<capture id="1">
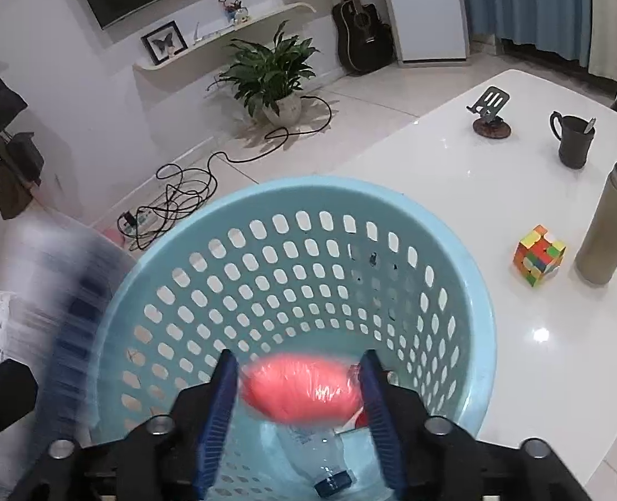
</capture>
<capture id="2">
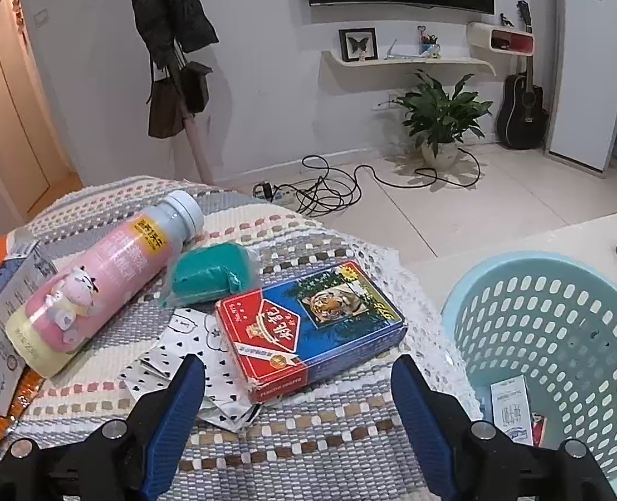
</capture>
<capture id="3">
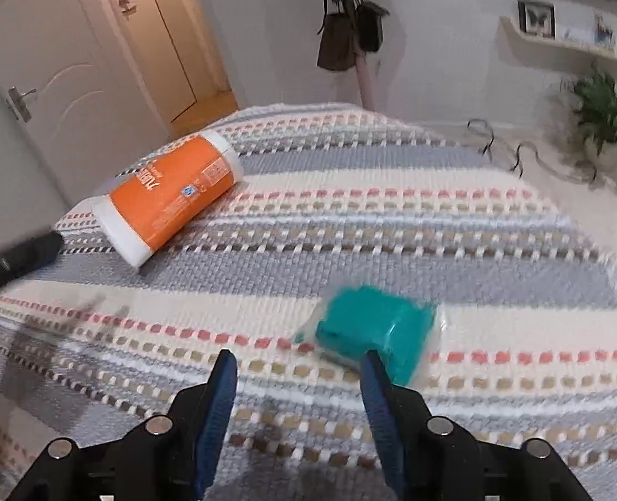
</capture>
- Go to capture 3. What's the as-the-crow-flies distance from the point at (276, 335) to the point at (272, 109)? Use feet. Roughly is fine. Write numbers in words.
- One foot
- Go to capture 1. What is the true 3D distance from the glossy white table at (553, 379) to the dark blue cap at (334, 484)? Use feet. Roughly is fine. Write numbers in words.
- One foot
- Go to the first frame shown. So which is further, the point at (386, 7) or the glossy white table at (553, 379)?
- The point at (386, 7)
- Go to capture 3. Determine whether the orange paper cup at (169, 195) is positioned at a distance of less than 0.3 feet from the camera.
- Nope
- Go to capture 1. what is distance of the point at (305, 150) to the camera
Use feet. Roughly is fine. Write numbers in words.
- Five feet
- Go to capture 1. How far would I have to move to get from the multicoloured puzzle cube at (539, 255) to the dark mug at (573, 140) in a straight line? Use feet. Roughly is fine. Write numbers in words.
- One foot
